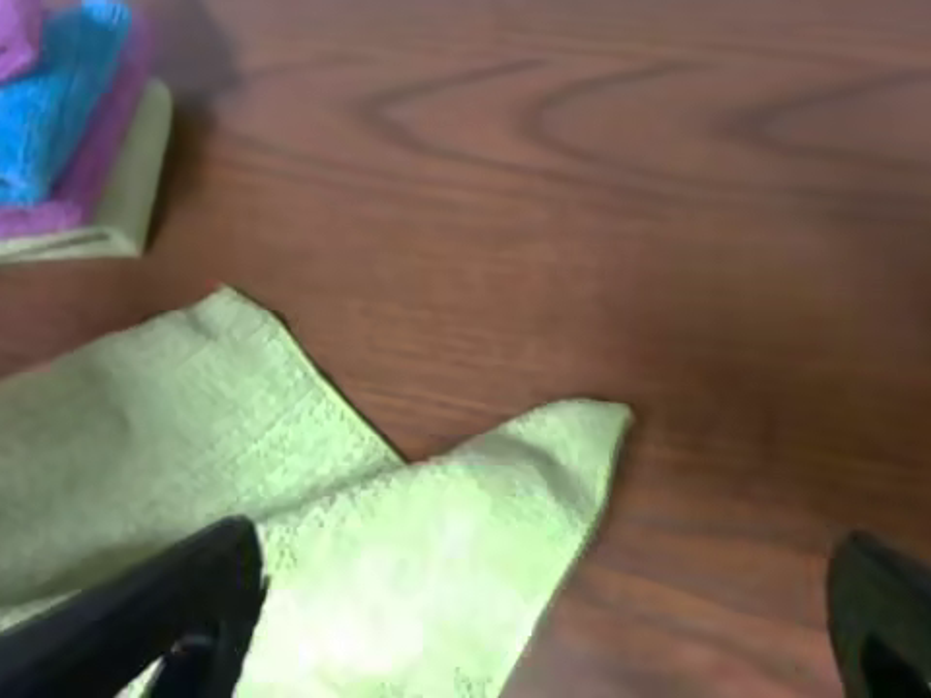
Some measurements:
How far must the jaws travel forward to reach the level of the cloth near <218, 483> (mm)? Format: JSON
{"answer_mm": 145}
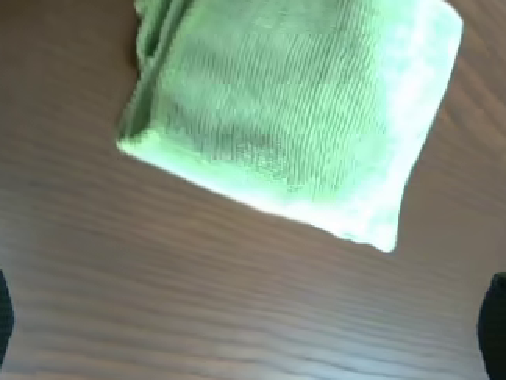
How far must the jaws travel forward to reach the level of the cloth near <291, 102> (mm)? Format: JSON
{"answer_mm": 92}
